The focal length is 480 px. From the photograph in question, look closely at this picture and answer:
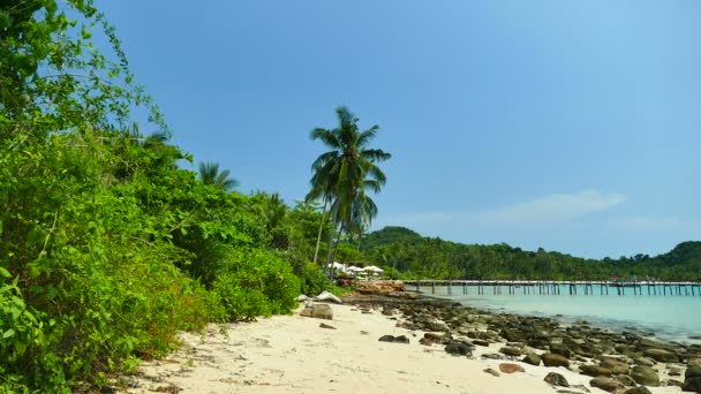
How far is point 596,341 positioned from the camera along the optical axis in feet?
52.8

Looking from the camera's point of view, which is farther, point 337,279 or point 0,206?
point 337,279

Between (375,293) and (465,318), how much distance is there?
19.0 m

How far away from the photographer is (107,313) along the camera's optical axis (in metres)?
3.19

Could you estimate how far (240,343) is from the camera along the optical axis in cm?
714

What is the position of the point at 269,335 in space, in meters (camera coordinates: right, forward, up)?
(-1.41, 8.33, -2.41)

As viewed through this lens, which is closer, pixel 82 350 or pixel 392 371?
pixel 82 350

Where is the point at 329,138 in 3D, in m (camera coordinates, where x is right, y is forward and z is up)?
(-1.50, 33.78, 4.10)

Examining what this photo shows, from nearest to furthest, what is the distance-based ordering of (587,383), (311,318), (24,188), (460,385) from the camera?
1. (24,188)
2. (460,385)
3. (587,383)
4. (311,318)

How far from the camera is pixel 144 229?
13.3 feet

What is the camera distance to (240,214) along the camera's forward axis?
14.4 m

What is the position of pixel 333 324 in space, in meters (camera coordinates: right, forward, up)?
(-0.44, 12.58, -3.34)

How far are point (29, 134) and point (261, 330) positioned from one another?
6659 millimetres

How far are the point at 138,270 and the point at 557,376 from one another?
667 centimetres

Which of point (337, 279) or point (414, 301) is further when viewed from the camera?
point (337, 279)

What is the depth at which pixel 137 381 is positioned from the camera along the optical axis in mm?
4348

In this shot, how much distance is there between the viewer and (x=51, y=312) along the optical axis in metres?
3.24

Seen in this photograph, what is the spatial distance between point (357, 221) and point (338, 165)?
474cm

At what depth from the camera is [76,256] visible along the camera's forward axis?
2.93 meters

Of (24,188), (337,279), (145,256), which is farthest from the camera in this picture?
(337,279)

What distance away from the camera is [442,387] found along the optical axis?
6016mm

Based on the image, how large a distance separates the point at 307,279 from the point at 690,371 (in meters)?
18.3

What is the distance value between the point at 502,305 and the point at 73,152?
38744 mm
